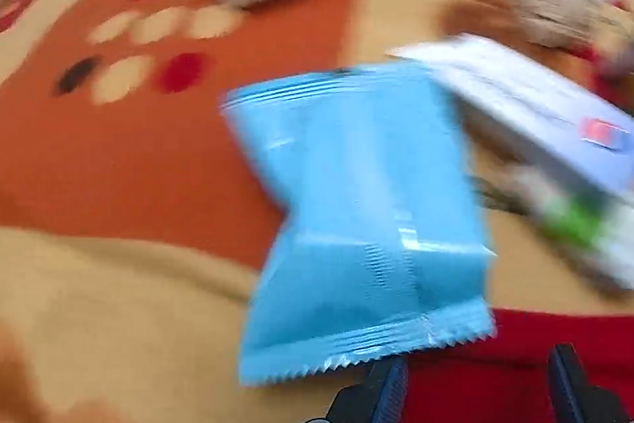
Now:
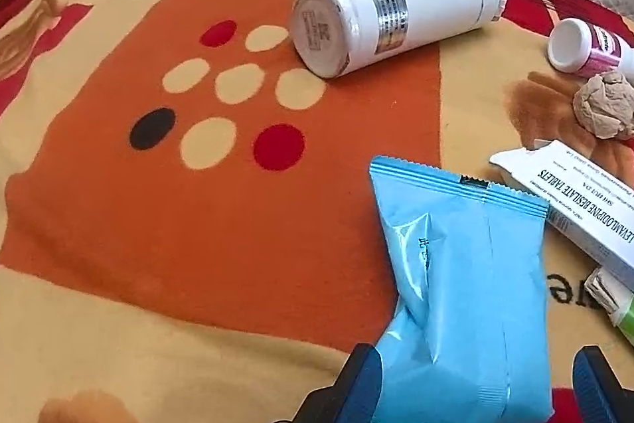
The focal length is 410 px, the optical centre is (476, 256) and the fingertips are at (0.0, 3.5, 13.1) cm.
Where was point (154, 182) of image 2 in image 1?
[68, 120]
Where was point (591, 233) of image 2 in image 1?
[515, 124]
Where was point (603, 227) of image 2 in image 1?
[529, 115]
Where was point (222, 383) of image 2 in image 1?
[93, 295]
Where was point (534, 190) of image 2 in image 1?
[441, 80]
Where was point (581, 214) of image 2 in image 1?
[502, 102]
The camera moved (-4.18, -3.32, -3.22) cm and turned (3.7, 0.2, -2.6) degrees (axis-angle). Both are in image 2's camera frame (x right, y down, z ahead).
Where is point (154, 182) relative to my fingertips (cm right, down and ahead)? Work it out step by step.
Same point in image 1: (68, 120)
Lens distortion: too large to triangulate
Depth ≈ 15.3 cm
Right of the camera ≈ -15.9 cm
Down from the camera ≈ -3.6 cm
From the fingertips = (right, down, depth) - fingertips = (-15.9, -3.6, 15.3) - (0.0, 3.5, 13.1) = (-15.9, -7.1, 2.2) cm
Between the fingers? no
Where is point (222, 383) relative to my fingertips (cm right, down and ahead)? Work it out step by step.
Same point in image 1: (93, 295)
Lens distortion: too large to triangulate
Depth ≈ 12.7 cm
Right of the camera ≈ -9.5 cm
Down from the camera ≈ 4.8 cm
From the fingertips = (right, down, depth) - fingertips = (-9.5, 4.8, 12.7) - (0.0, 3.5, 13.1) = (-9.5, 1.3, -0.4) cm
Between the fingers? no
